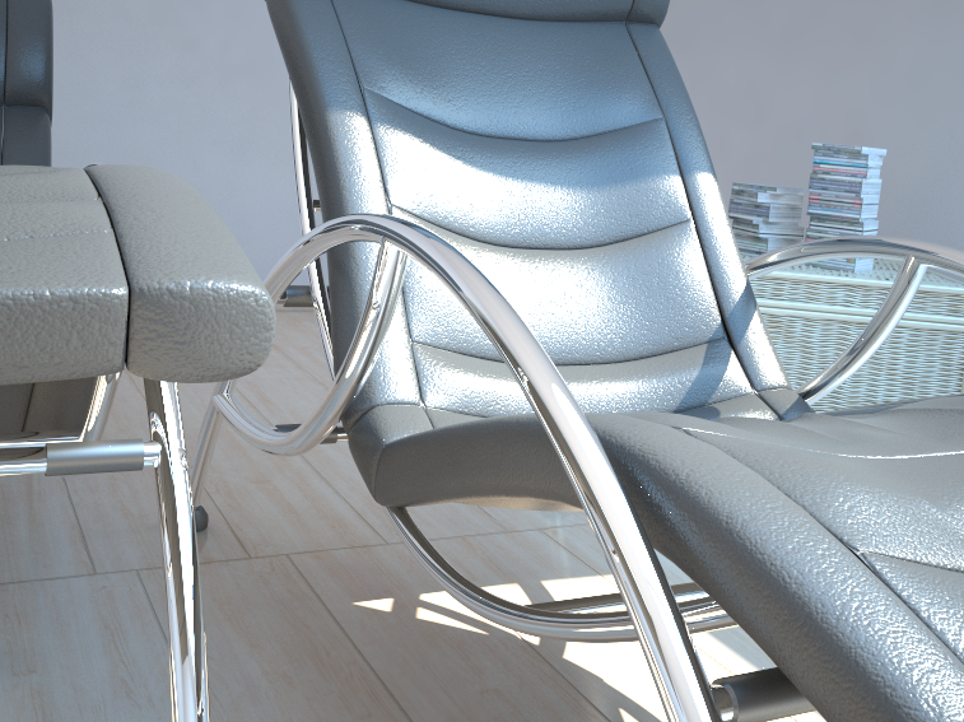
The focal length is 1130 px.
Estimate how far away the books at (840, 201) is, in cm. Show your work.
Edge pixels: (849, 146), (837, 271)
Real span ≈ 30.0 cm
Span in pixels = √((849 − 837)² + (271 − 146)²) = 126 px
Depth = focal length × real span / span in pixels = 1130 × 30.0 / 126 = 269.0 cm
